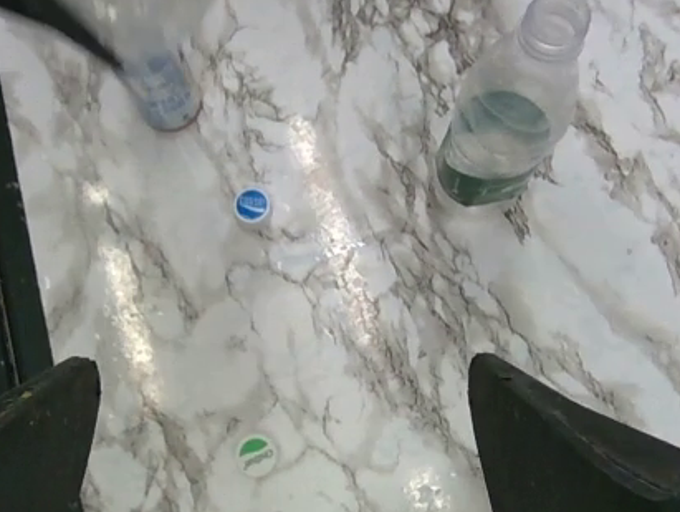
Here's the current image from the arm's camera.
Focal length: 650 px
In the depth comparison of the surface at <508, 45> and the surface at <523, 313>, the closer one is the surface at <508, 45>.
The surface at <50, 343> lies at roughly fifty centimetres from the camera.
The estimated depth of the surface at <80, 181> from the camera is fifty-three centimetres.
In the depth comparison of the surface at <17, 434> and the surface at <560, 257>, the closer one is the surface at <17, 434>.
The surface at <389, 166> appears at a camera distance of fifty-three centimetres.
